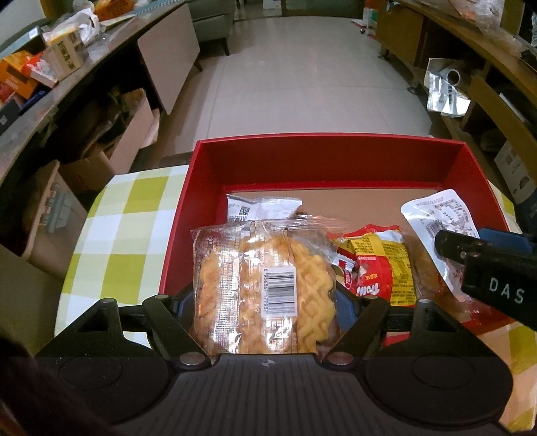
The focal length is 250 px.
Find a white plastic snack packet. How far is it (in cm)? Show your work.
Location: (263, 208)
Edge pixels: (227, 208), (298, 208)
Size in the image = 298 − 227 = 71 px
Real size ≈ 6.6 cm
Distance = focal length × real size / size in the image = 250 × 6.6 / 71 = 23.2 cm
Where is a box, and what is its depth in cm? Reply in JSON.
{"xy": [90, 173], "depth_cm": 43.6}
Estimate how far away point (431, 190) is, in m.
0.252
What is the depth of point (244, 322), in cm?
11.7
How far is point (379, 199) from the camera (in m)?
0.253
